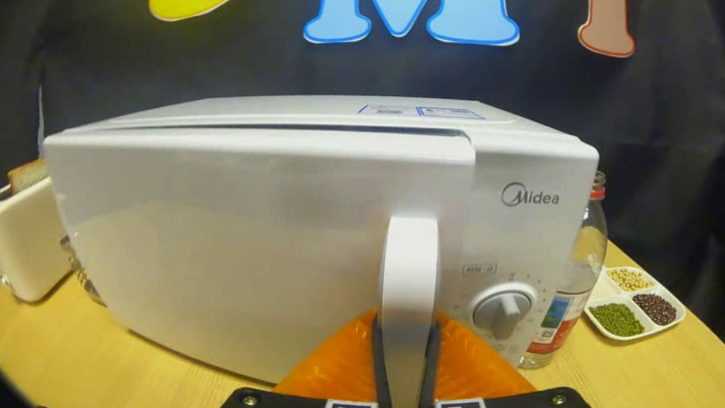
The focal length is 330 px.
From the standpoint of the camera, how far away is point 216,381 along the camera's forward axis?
9.42 inches

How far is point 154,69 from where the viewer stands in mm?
523

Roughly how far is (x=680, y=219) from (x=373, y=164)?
71.6 cm

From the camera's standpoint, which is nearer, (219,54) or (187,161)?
(187,161)

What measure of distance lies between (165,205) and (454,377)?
0.167 metres

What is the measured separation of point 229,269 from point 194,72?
54.2 centimetres

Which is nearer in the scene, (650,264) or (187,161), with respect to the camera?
(187,161)

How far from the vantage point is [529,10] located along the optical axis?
1.289 ft

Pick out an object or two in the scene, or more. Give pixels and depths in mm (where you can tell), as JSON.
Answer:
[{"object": "light wooden table", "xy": [107, 394]}, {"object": "cream toaster", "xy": [18, 239]}, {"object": "white box-shaped microwave", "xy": [278, 244], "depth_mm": 157}, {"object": "clear glass bottle", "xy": [574, 285]}]

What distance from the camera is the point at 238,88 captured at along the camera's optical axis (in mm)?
531

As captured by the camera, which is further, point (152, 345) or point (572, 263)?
point (152, 345)

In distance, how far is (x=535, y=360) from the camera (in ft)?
0.803

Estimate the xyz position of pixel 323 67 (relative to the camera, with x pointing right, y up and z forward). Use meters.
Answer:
(-0.071, 0.256, 0.499)

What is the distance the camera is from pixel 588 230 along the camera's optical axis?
0.623ft

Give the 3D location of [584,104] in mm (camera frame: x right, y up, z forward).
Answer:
(372, 192, 441)

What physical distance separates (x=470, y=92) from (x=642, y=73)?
347 millimetres

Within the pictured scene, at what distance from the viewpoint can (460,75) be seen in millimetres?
466

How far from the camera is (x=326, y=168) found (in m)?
0.138
